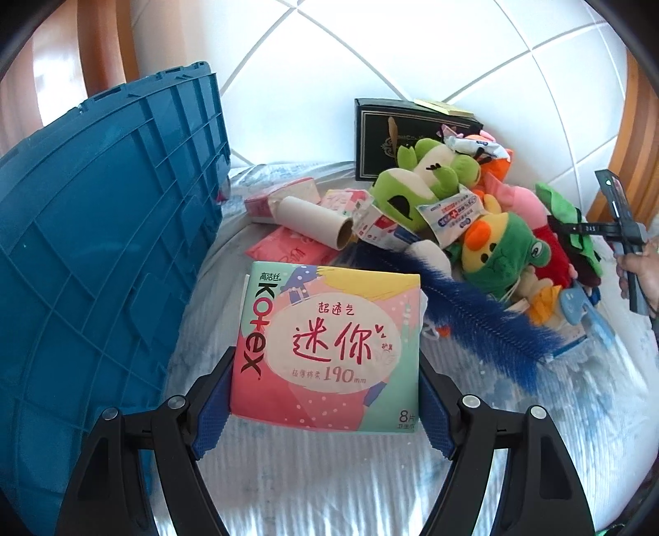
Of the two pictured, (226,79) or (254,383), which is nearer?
(254,383)

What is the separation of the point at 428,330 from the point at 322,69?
60.3cm

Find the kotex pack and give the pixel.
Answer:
(327, 350)

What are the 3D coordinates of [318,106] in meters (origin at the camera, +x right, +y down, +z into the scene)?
(-0.017, -0.440, 0.530)

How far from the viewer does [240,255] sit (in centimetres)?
40.6

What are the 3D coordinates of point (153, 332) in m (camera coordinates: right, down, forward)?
(-0.149, 0.044, 0.182)

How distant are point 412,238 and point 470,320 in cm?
15.7

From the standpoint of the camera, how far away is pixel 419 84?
45.1cm

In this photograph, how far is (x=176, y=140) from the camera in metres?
0.207

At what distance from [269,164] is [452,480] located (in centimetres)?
73.4

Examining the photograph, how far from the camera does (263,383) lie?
94 mm

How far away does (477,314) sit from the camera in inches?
9.17

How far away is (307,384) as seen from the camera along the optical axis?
0.307 feet

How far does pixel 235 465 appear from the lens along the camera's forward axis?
211 millimetres

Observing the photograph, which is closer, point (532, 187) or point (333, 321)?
point (333, 321)

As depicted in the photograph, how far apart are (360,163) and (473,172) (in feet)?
0.873

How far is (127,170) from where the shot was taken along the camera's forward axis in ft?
0.474

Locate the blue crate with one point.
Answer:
(103, 256)
